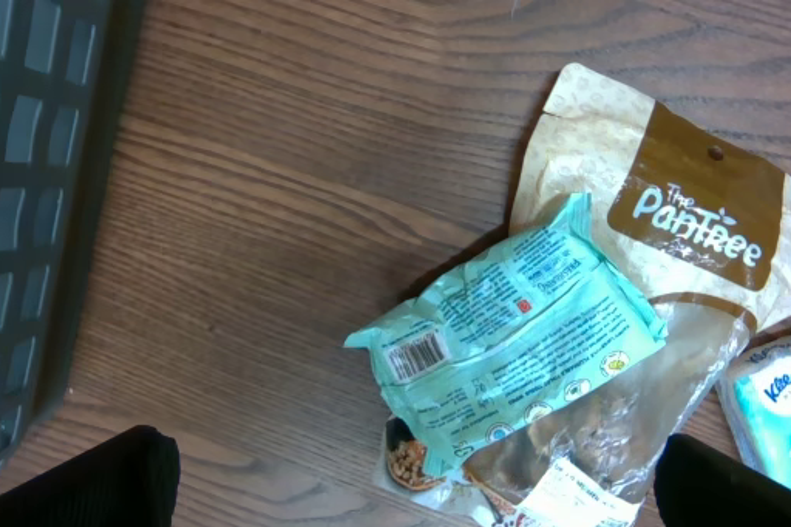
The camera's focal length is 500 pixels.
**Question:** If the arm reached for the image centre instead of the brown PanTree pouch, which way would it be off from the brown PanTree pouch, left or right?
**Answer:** Left

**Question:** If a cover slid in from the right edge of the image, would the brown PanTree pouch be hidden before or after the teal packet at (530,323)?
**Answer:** Before

